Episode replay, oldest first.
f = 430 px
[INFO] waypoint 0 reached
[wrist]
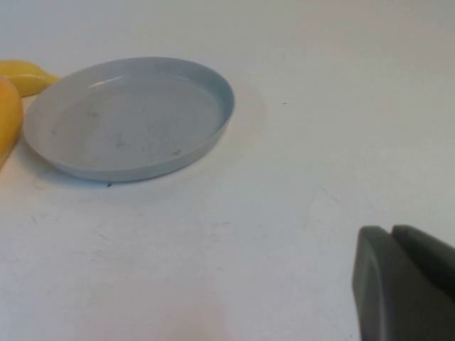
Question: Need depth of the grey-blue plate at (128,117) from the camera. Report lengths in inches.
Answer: 16.6

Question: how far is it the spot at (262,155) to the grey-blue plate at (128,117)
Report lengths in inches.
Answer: 5.5

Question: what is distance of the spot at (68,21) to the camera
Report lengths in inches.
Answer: 24.5

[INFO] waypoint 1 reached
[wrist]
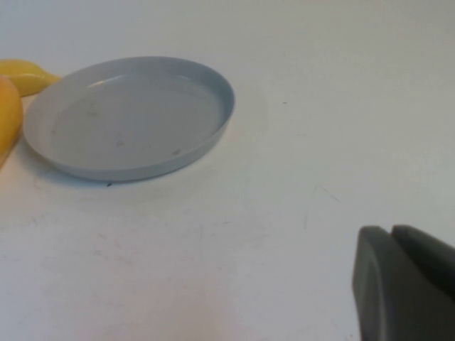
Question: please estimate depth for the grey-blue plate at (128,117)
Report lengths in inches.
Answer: 16.5

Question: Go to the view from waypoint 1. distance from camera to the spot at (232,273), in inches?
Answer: 11.2

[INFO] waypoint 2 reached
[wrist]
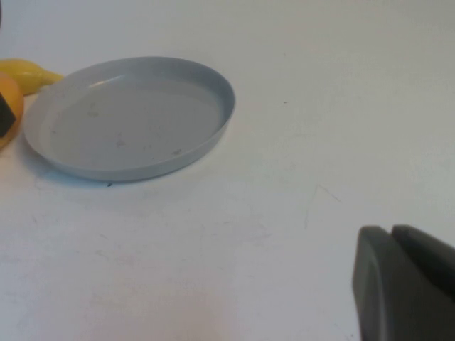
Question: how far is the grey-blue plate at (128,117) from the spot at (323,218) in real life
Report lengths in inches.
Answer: 8.4

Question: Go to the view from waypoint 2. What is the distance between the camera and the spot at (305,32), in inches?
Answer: 22.6

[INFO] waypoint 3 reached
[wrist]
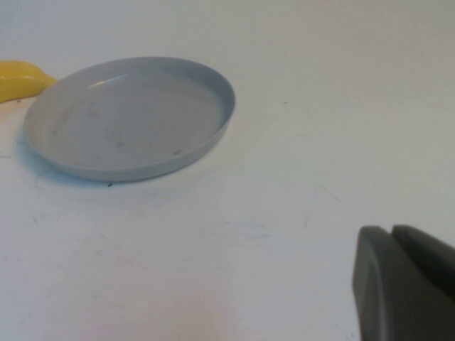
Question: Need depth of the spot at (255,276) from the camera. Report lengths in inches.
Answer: 11.1

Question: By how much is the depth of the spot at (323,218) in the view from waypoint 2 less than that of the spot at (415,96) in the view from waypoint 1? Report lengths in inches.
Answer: 5.0

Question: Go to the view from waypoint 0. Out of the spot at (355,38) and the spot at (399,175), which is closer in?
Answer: spot at (399,175)

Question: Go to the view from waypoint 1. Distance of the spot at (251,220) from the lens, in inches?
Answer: 12.6

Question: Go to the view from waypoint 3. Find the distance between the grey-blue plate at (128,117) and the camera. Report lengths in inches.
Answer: 16.6

